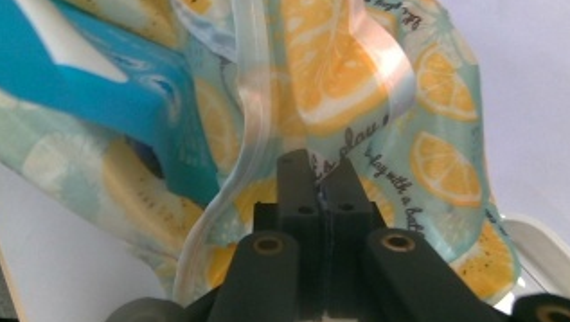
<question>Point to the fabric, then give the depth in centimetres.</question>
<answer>column 328, row 58, 10.8 cm</answer>
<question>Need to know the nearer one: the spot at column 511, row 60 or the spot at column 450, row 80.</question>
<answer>the spot at column 450, row 80</answer>
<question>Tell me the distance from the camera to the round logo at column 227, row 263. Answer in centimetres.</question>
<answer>round logo not visible</answer>
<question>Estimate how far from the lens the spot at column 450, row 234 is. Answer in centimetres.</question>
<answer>12.6 cm</answer>
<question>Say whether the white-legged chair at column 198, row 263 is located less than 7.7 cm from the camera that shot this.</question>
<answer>not in this picture</answer>
